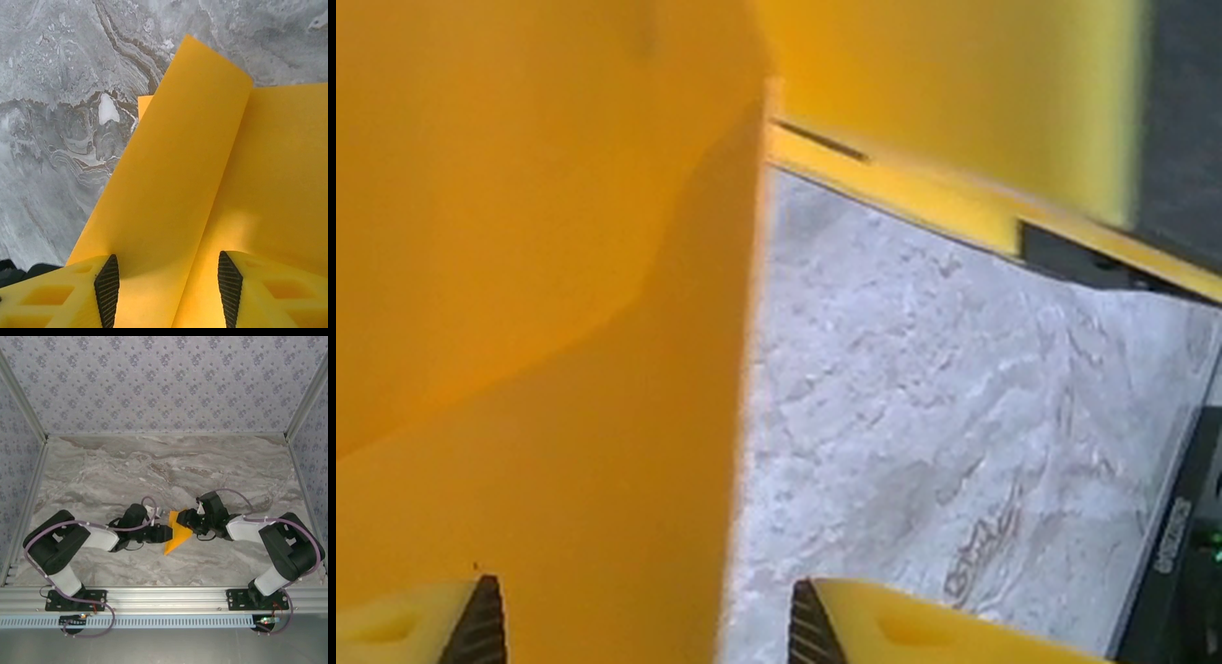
Operator: Does pointing the jaws straight at the paper at column 386, row 69 require an upward or a downward shift in the gripper camera image?
Robot: Up
Operator: Going 2.7 in along the direction the fingers point: short of the paper at column 386, row 69 still? Reply YES or NO.
Robot: NO
Operator: which way to nudge the arm for the paper at column 386, row 69, left or right
Robot: Left
